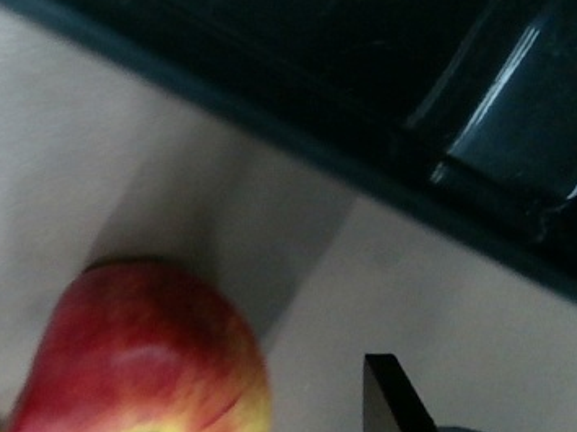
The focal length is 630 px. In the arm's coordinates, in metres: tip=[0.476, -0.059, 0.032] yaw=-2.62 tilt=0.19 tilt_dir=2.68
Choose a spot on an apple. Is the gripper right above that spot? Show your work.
Apple: pixel (139, 395)
Spot straight below the gripper: (180, 371)
Gap right in the picture ≈ -0.010 m
Gap up in the picture ≈ 0.008 m (as if seen from straight overhead; perspective puts the point's pixel below the landing spot)
Picture right, in the arm's axes = (cos(yaw), sin(yaw)) = (cos(-2.62), sin(-2.62)) = (-0.867, -0.498)
Picture up, in the arm's axes = (-sin(yaw), cos(yaw)) = (0.498, -0.867)
Move = gap right × picture right + gap up × picture up = -0.010 × (-0.867, -0.498) + 0.008 × (0.498, -0.867) = (0.013, -0.002) m
Target = tip + move = (0.476, -0.059) + (0.013, -0.002) = (0.489, -0.061) m
Length of the move = √(0.013² + (-0.002)²) = 0.013 m
Lined up (within 0.02 m)? 0.013 < 0.02, so yes
